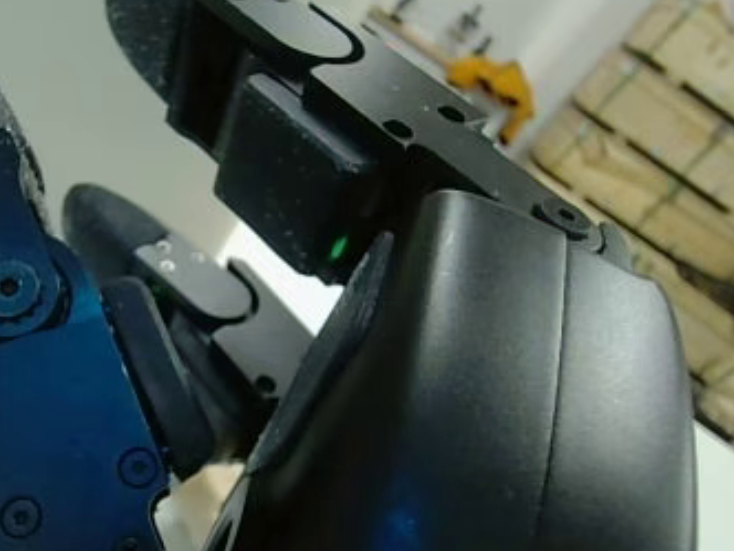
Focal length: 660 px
3D distance between point (5,264) and point (1,195)	0.8 centimeters
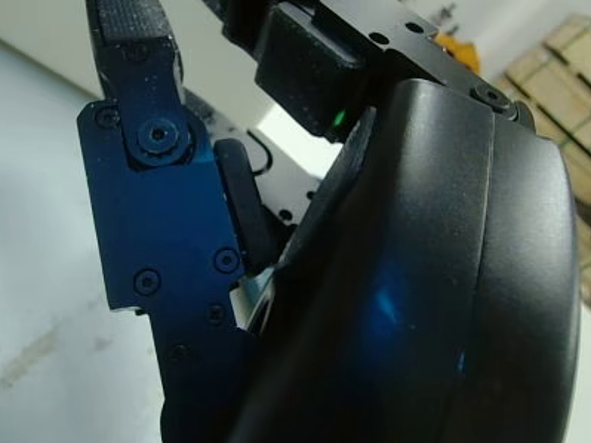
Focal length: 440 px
3D distance between point (51,202) and point (236,381)	16.2 centimeters
